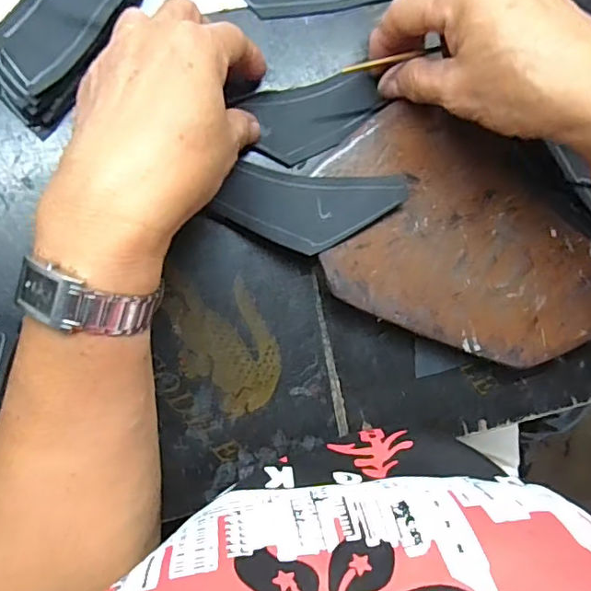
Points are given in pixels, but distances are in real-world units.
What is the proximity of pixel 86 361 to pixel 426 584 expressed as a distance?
0.513 ft

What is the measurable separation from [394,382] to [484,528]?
12.8 cm

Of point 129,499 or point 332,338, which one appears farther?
point 332,338

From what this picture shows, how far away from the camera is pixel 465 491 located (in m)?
0.238

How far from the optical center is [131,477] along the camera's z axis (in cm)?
24.0

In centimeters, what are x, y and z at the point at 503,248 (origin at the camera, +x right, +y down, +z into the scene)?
(12.4, -2.7, 33.2)

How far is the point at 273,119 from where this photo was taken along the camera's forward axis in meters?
0.326

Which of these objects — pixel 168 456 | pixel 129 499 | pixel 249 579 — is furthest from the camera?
pixel 168 456

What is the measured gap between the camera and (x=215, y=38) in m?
0.246

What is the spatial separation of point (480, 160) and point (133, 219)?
217 mm

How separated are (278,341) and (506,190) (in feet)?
0.536

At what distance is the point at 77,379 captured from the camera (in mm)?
217

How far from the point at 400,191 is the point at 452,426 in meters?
0.148

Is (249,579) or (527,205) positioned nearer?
(249,579)

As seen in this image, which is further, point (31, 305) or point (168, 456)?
point (168, 456)

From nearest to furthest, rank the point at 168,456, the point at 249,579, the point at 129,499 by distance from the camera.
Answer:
the point at 249,579 → the point at 129,499 → the point at 168,456

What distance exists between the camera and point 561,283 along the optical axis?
1.110ft

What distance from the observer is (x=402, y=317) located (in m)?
0.318

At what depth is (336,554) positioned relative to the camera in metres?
0.210

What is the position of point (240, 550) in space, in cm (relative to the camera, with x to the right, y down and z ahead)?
(-2.1, 10.1, 20.7)

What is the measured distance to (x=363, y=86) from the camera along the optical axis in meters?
0.333

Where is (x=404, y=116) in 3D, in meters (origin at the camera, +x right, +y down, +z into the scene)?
(0.063, -0.102, 0.325)

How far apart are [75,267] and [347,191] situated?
0.510 ft
